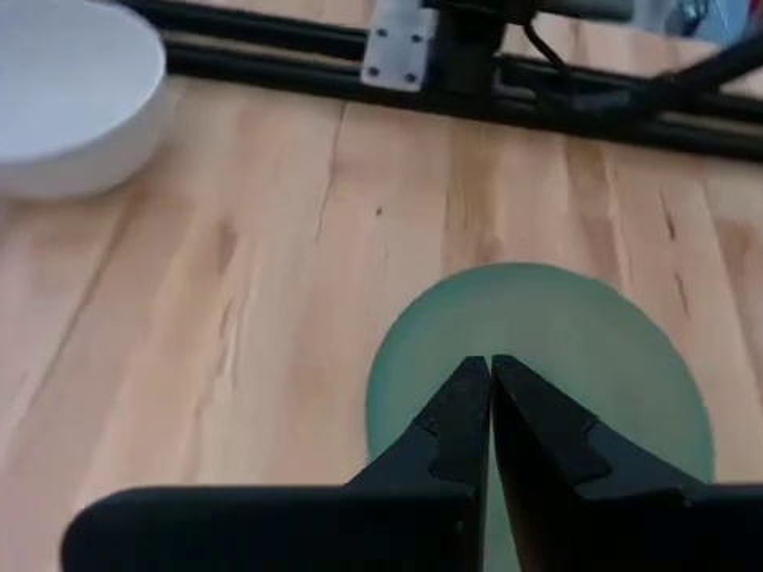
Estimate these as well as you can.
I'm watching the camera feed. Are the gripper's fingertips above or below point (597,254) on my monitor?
In the image, the gripper's fingertips are below point (597,254).

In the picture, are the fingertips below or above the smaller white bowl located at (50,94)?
In the picture, the fingertips are below the smaller white bowl located at (50,94).

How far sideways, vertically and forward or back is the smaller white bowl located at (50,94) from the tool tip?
You'd move 28.2 cm to the left, 6.3 cm up and 27.7 cm forward.

